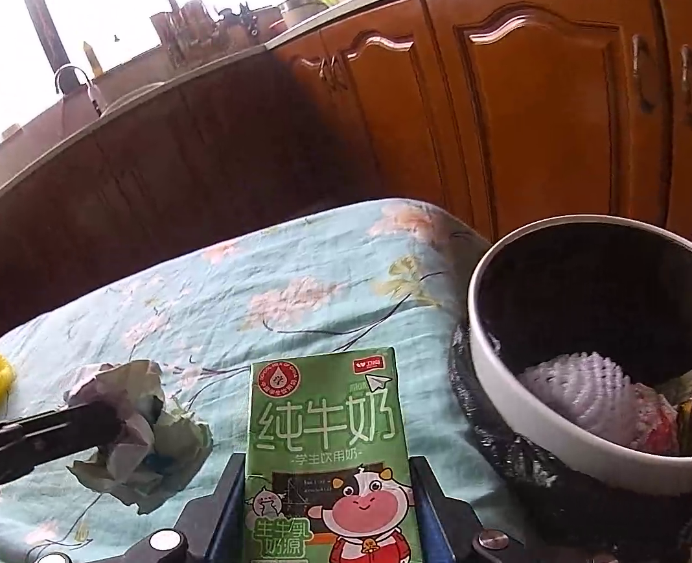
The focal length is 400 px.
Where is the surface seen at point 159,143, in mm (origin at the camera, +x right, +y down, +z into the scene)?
(-639, -515, 1249)

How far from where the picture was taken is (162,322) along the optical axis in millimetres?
345

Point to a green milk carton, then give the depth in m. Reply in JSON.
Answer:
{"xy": [327, 487], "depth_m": 0.092}

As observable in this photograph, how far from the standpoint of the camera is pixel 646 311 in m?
0.245

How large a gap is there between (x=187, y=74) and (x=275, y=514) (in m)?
1.464

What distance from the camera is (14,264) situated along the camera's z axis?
111.3cm

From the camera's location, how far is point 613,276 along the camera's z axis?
0.832 feet

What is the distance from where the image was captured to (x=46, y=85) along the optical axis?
4.442ft

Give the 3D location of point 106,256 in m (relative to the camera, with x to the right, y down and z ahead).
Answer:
(-0.880, -0.130, 1.302)

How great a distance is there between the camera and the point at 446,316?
246mm

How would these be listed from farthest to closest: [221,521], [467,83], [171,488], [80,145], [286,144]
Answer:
[286,144], [80,145], [467,83], [171,488], [221,521]

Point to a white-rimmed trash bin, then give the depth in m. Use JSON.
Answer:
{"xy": [564, 455], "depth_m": 0.135}

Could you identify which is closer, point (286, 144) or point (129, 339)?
point (129, 339)

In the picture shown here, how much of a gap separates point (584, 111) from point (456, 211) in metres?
0.454

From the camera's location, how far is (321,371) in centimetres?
11.7

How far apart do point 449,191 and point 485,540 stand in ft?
2.977

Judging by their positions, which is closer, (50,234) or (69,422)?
(69,422)

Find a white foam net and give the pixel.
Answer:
(583, 396)

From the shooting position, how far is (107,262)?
1312 millimetres

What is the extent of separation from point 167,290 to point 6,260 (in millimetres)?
1273
